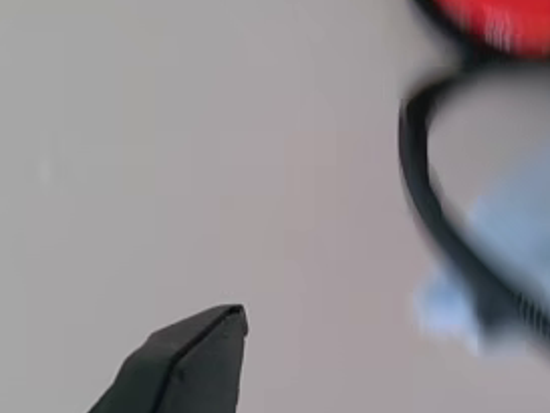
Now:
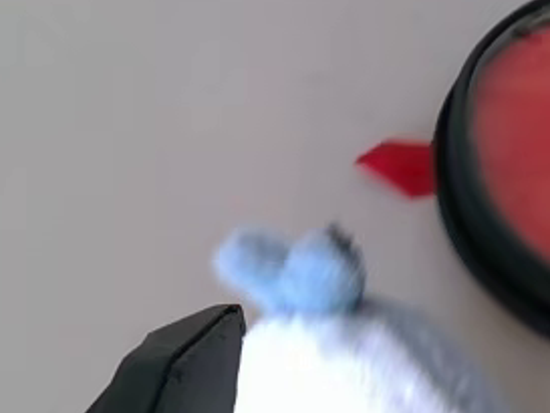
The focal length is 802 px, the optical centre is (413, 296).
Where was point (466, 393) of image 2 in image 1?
moved
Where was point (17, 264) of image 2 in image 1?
out of view
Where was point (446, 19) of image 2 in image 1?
out of view
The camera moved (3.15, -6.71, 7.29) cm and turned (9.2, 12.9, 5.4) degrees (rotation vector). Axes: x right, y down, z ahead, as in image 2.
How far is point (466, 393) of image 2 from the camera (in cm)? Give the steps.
Match in image 1: it moved, so can't triangulate
Depth ~ 14.8 cm
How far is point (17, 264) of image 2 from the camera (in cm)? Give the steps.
Match in image 1: out of view, so can't triangulate
Depth ~ 29.5 cm
